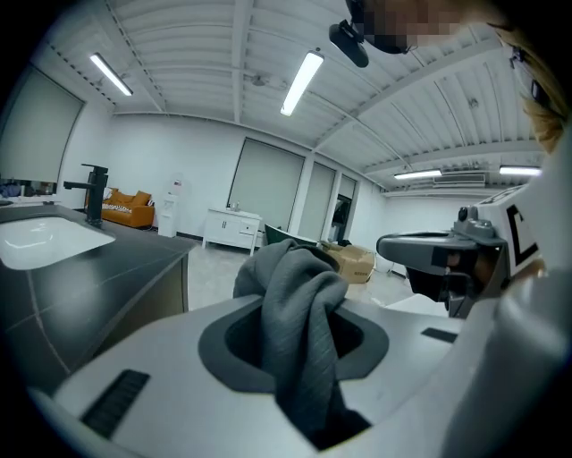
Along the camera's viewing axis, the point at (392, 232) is 3.77 m out.
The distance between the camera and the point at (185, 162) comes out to 2.33 m.
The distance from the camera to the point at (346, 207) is 3.95 m.
